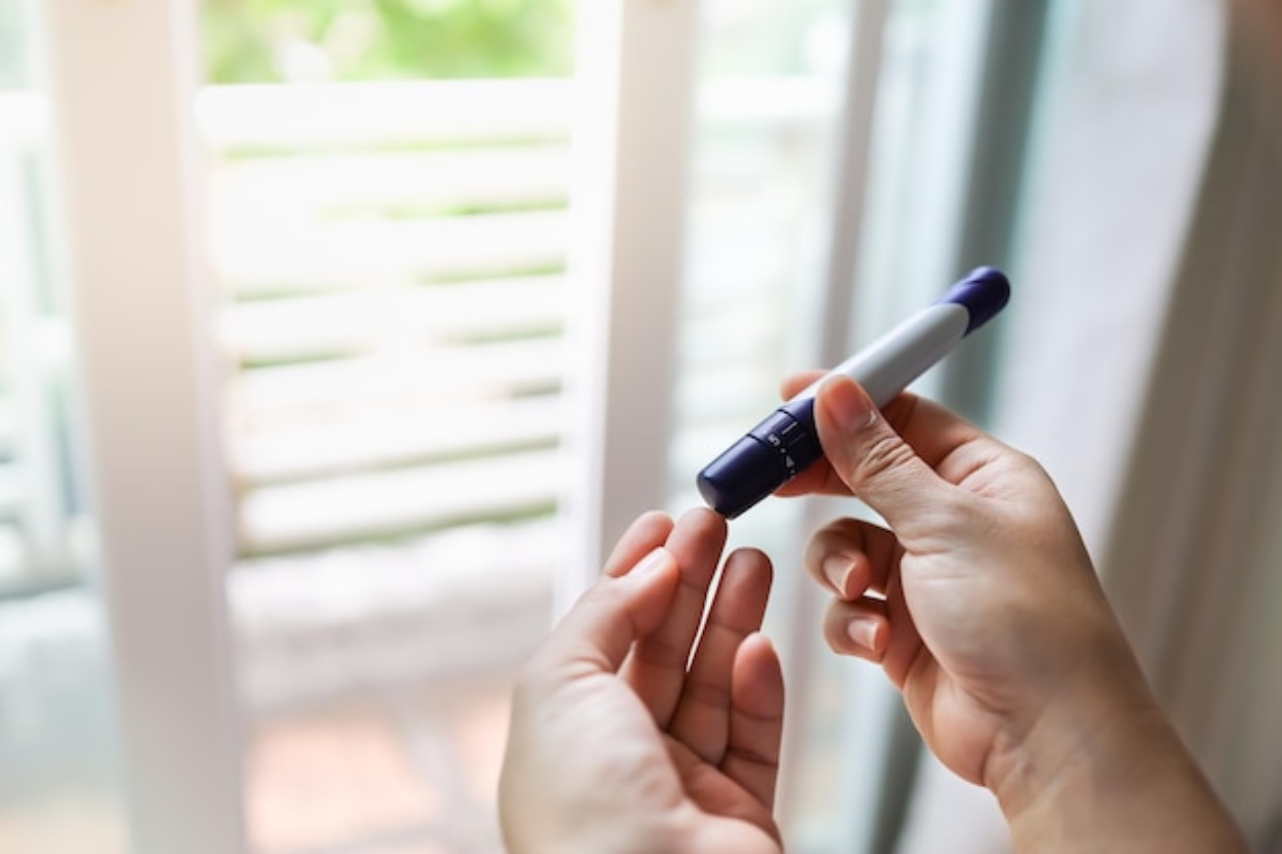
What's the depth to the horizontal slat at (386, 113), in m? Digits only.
3.881

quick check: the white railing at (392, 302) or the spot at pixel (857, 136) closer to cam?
spot at pixel (857, 136)

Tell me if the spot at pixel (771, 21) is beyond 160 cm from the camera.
Yes.

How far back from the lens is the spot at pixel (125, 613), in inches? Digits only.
91.7

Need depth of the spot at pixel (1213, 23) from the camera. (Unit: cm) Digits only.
226.7

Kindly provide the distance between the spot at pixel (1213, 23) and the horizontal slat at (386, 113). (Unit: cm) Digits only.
196.3

